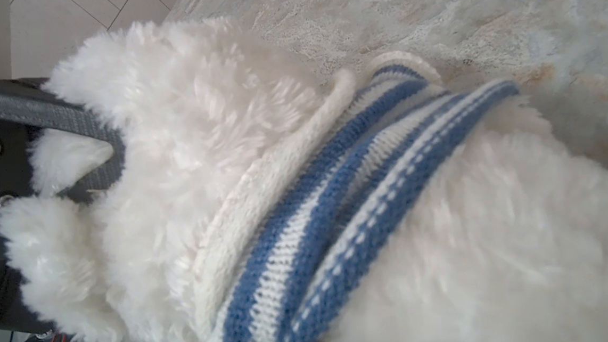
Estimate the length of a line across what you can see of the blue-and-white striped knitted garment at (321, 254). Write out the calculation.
Actual span ≈ 2.9 cm
Edges: (269, 213), (358, 284)
Span in the image = sqrt((358 - 269)^2 + (284 - 213)^2) = 114 px
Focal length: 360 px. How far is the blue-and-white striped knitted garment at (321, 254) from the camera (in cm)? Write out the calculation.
Distance from the camera = focal length * actual span / span in the image = 360 * 2.9 / 114 = 9.2 cm
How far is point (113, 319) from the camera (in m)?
0.118
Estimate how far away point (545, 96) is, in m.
0.212
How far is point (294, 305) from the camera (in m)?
0.084
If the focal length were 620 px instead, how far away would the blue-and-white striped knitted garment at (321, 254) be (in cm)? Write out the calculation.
Distance from the camera = focal length * actual span / span in the image = 620 * 2.9 / 114 = 15.8 cm
